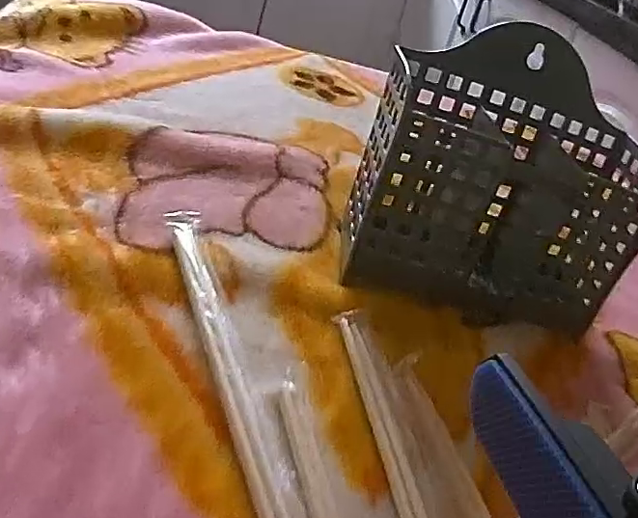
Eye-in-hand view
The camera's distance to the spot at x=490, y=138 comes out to 291 mm.
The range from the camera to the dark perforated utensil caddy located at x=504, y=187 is 317 mm.
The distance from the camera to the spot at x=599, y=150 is 364 mm.
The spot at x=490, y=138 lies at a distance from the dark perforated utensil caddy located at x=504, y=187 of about 37 mm.
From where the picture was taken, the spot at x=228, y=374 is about 255 mm away.
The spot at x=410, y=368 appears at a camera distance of 294 mm.
